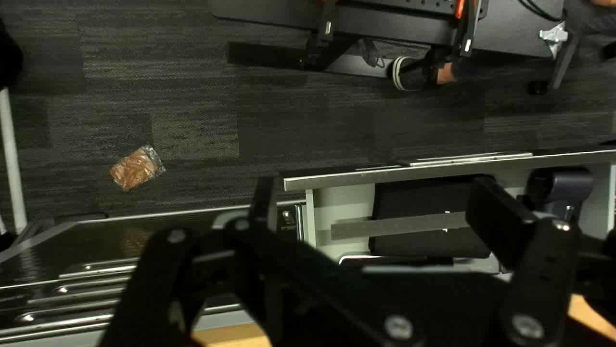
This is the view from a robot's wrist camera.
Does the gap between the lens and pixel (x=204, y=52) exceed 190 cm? No.
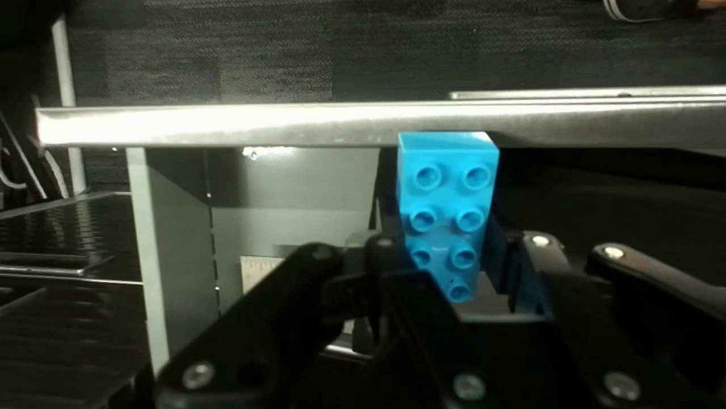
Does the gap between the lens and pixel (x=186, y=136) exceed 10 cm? Yes.
